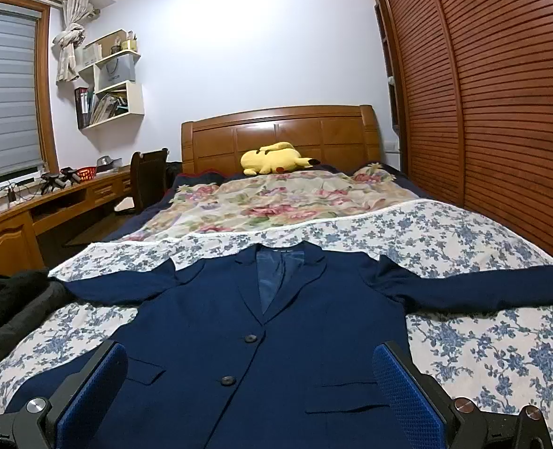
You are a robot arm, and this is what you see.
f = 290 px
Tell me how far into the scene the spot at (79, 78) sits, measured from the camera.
179.3cm

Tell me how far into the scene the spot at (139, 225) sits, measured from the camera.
115.6cm

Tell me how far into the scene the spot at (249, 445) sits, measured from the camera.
20.2cm

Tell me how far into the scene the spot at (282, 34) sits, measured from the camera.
185.6cm

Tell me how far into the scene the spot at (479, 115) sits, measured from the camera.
80.9cm

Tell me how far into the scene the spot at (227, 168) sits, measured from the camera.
201.1cm

